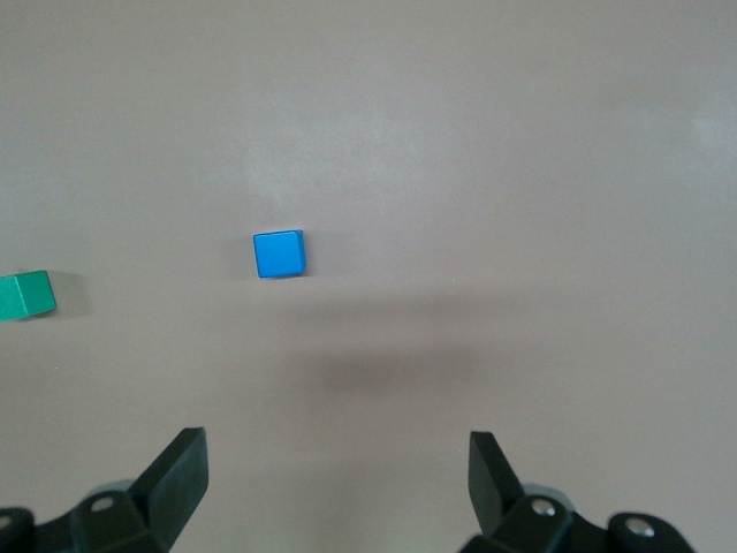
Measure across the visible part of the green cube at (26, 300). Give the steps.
Real size ≈ 5.2 cm
Endpoints: (22, 273), (29, 317)
Size in pixels = √((29 - 22)² + (317 - 273)²) = 45 px
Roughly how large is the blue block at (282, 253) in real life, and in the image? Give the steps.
Real size ≈ 5.6 cm
Endpoints: (256, 257), (305, 251)
Size in pixels = √((305 - 256)² + (257 - 251)²) = 49 px
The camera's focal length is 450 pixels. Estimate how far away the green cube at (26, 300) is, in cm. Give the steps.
Depth = focal length · real size / size in pixels = 450 · 5.2 / 45 = 52.0 cm
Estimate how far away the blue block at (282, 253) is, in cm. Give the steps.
Depth = focal length · real size / size in pixels = 450 · 5.6 / 49 = 51.4 cm
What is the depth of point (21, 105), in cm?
52.2
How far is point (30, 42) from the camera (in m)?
0.513
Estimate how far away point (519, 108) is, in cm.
53.2
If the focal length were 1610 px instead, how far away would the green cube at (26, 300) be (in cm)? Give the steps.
Depth = focal length · real size / size in pixels = 1610 · 5.2 / 45 = 186.0 cm
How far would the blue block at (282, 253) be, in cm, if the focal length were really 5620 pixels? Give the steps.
Depth = focal length · real size / size in pixels = 5620 · 5.6 / 49 = 642.3 cm
